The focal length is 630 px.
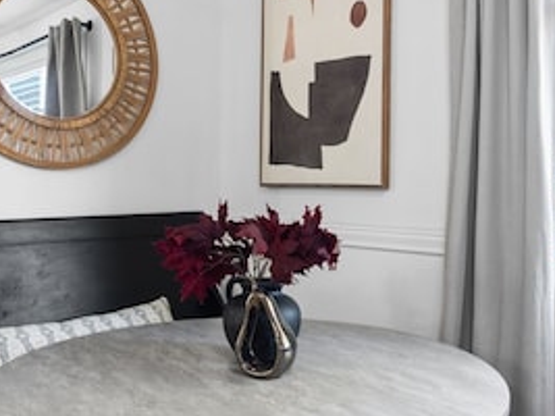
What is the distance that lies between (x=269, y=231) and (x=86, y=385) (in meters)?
0.55

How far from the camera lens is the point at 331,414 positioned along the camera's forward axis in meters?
1.29

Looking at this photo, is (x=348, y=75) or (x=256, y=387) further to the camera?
(x=348, y=75)

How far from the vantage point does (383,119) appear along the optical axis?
2.43 m

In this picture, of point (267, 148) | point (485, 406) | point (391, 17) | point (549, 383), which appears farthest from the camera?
point (267, 148)

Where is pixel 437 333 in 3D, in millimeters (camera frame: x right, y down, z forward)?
(576, 450, 2289)

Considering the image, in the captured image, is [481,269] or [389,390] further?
[481,269]

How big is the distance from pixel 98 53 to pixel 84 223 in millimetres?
732

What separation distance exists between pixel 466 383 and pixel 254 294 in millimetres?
533

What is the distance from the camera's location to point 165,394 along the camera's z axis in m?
1.40

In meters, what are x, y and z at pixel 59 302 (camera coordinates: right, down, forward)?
(-0.86, 0.37, 2.47)

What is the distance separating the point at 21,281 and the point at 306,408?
148cm

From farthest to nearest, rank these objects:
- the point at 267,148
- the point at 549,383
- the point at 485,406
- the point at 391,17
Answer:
1. the point at 267,148
2. the point at 391,17
3. the point at 549,383
4. the point at 485,406

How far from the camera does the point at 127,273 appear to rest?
2.69 metres

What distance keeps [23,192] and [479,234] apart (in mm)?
1712

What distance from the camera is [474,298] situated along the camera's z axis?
202cm

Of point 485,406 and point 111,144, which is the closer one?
point 485,406

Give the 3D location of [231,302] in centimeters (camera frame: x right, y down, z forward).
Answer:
(-12, 24, 161)

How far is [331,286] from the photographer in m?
2.67

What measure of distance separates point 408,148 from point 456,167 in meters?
0.33

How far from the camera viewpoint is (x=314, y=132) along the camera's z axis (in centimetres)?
268

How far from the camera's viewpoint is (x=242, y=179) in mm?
3058

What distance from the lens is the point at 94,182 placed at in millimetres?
2686
